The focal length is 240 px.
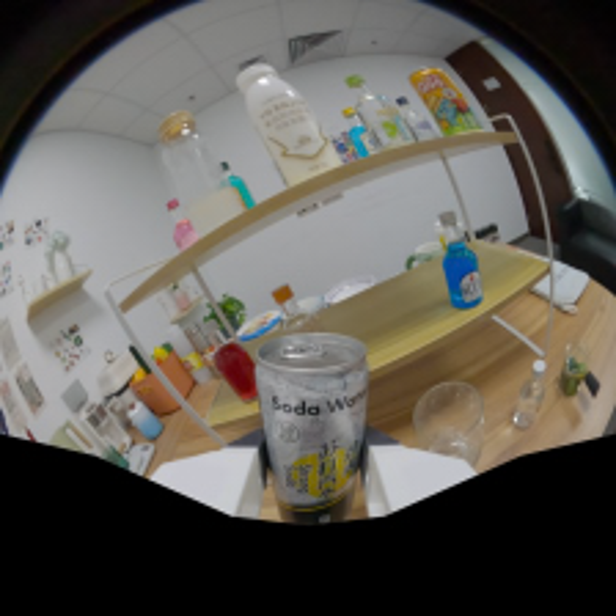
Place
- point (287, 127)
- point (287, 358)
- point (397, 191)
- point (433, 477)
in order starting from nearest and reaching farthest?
point (433, 477), point (287, 358), point (287, 127), point (397, 191)

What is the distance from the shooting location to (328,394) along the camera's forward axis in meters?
0.083

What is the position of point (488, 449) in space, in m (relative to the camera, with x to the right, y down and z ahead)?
(0.220, 0.171, 0.187)

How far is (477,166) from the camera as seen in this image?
63.81 inches

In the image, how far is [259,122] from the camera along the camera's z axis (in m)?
0.151

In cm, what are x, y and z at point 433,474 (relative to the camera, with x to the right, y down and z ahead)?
(4.4, 5.8, 6.0)

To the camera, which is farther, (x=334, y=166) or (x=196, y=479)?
(x=334, y=166)

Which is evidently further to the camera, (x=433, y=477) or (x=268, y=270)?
(x=268, y=270)

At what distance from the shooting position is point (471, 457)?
141 mm

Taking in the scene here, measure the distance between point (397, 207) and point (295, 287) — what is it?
1139 millimetres

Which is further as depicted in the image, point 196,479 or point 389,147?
point 389,147

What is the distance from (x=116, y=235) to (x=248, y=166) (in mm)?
1203

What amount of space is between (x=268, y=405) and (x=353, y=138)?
306mm

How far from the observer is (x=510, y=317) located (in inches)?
13.63

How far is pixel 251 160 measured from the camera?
1.683m

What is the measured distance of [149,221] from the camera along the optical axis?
1363 millimetres

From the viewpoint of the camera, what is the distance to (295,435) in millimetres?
86

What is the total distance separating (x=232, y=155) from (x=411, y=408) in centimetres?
213.4

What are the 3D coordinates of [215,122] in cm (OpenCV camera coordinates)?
(-82.6, -168.0, 151.8)

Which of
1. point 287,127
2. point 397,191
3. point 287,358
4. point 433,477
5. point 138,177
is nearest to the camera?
point 433,477

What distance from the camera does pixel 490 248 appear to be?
0.958ft

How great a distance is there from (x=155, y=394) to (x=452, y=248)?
793 mm

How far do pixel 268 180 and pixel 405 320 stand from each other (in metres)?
1.896
